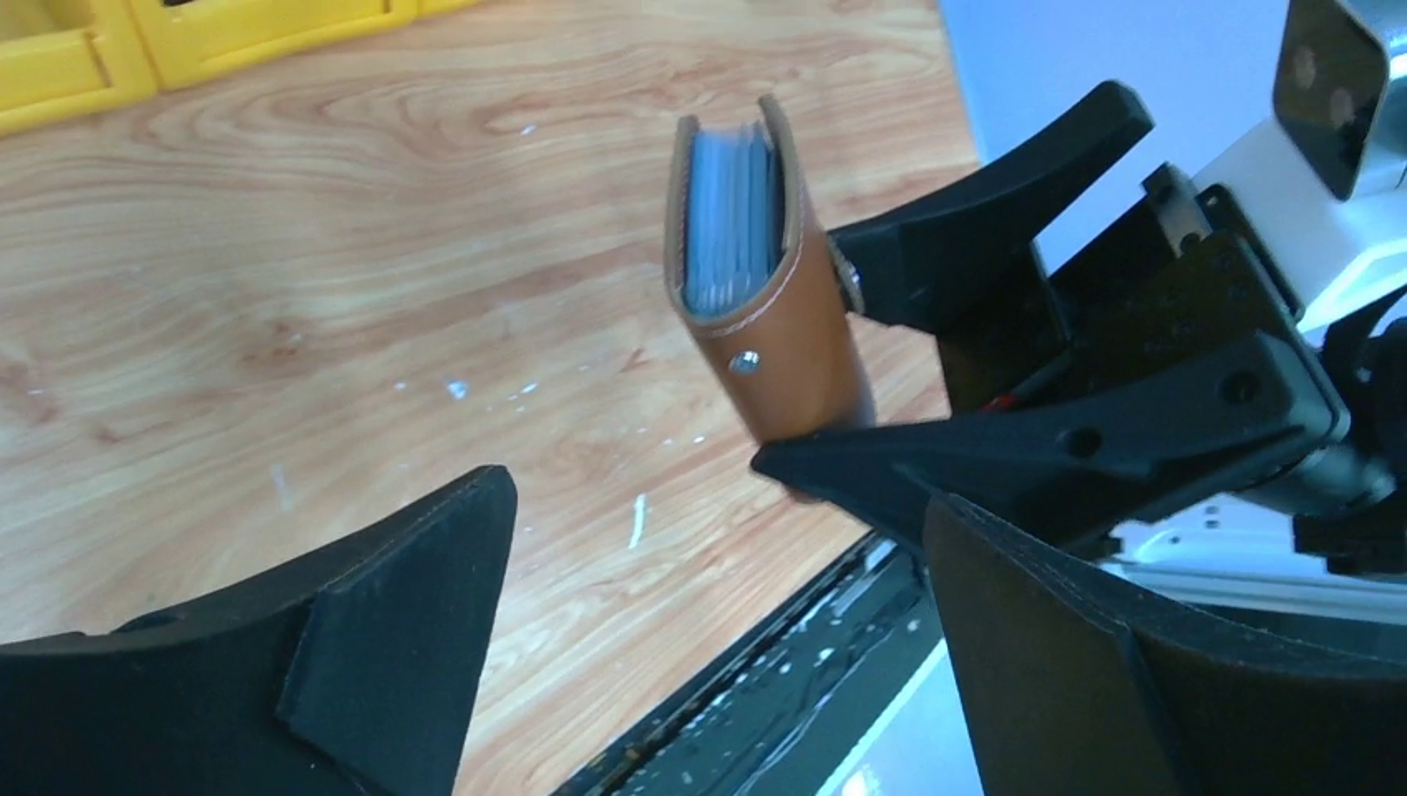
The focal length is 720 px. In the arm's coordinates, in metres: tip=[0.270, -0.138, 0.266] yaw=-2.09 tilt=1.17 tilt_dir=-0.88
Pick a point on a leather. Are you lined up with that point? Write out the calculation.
Leather: at (803, 397)
Spot straight below the gripper: (381, 504)
Gap right in the image ~ 0.034 m
Gap up in the image ~ 0.025 m
Image right, in the arm's axes = (cos(yaw), sin(yaw)) = (cos(-2.09), sin(-2.09)) = (-0.496, -0.868)
Image up, in the arm's axes = (-sin(yaw), cos(yaw)) = (0.868, -0.496)
Move = gap right * image right + gap up * image up = 0.034 * (-0.496, -0.868) + 0.025 * (0.868, -0.496) = (0.005, -0.042) m
Target = tip + move = (0.270, -0.138) + (0.005, -0.042) = (0.275, -0.180) m
Distance to move = sqrt(0.005**2 + (-0.042)**2) = 0.042 m
Lined up (within 0.02 m)? 0.042 >= 0.02, so no
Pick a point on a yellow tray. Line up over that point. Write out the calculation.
Yellow tray: at (75, 70)
Spot straight below the gripper: (381, 504)
Gap right in the image ~ -0.129 m
Gap up in the image ~ 0.151 m
Image right, in the arm's axes = (cos(yaw), sin(yaw)) = (cos(-2.09), sin(-2.09)) = (-0.496, -0.868)
Image up, in the arm's axes = (-sin(yaw), cos(yaw)) = (0.868, -0.496)
Move = gap right * image right + gap up * image up = -0.129 * (-0.496, -0.868) + 0.151 * (0.868, -0.496) = (0.195, 0.037) m
Target = tip + move = (0.270, -0.138) + (0.195, 0.037) = (0.465, -0.101) m
Distance to move = sqrt(0.195**2 + 0.037**2) = 0.198 m
Lined up to begin with (within 0.02 m)? 0.198 >= 0.02, so no
